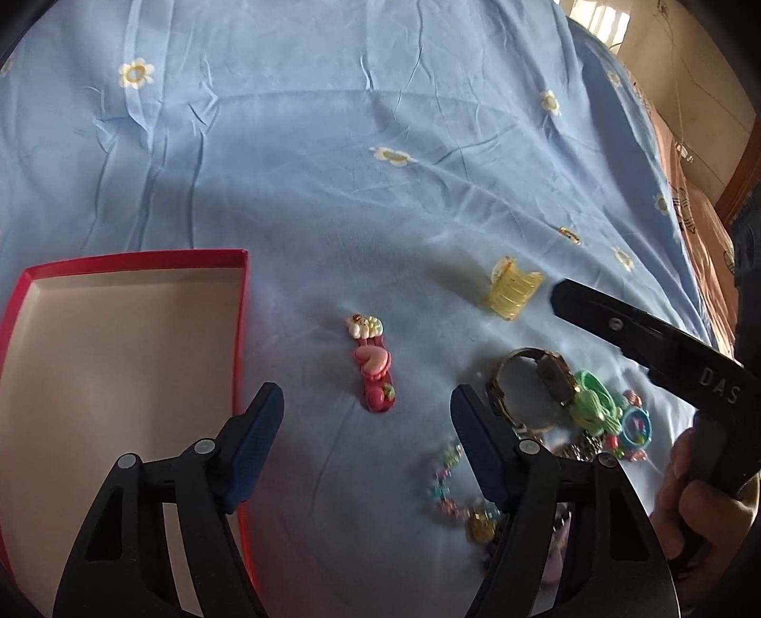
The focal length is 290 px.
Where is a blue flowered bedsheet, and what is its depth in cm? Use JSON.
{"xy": [379, 149], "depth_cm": 27.9}
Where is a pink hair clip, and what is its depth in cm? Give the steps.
Position in the image: (371, 355)
Endpoints: (359, 365), (390, 357)
Size in pixels = sqrt((390 - 359)**2 + (365 - 357)**2) = 32 px
Actual size ~ 1.8 cm
Distance from the camera = focal length * actual size / size in pixels = 290 * 1.8 / 32 = 16.3 cm
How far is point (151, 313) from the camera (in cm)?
14.8
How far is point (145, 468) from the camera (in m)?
0.060
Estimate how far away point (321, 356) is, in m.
0.162
